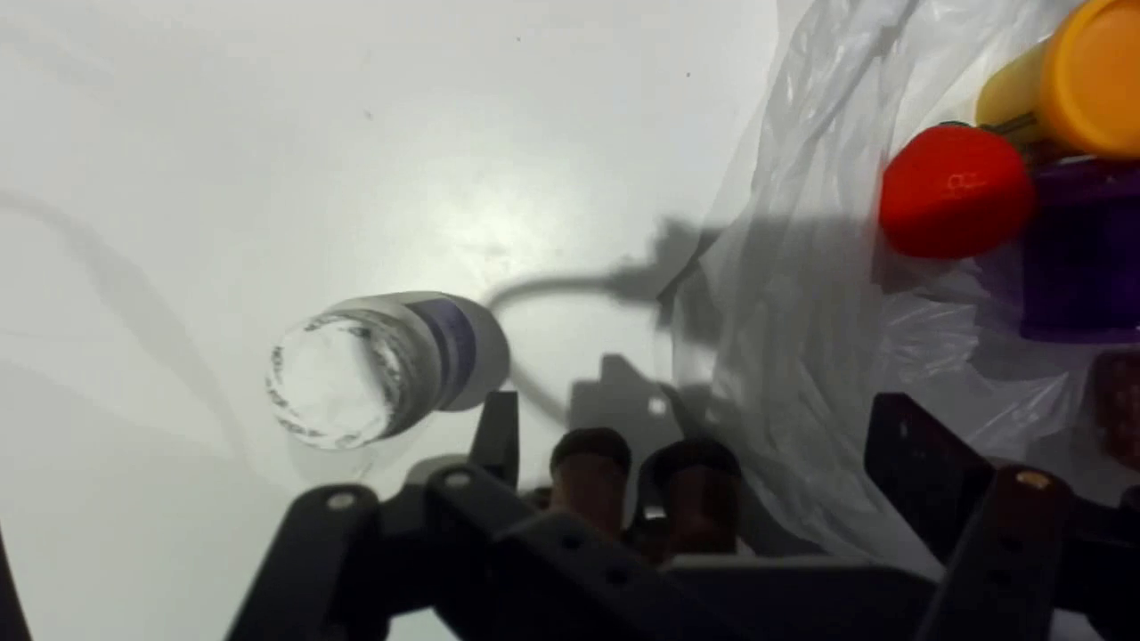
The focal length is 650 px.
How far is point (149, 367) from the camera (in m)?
0.280
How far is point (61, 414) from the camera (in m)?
0.286
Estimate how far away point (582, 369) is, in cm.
26.3
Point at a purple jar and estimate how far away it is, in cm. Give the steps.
Position in the image: (1082, 234)
Edges: (1080, 160), (1080, 342)
Size in the image = 342 - 160 = 182 px
True size ~ 5.8 cm
Distance = focal length * true size / size in the image = 650 * 5.8 / 182 = 20.7 cm
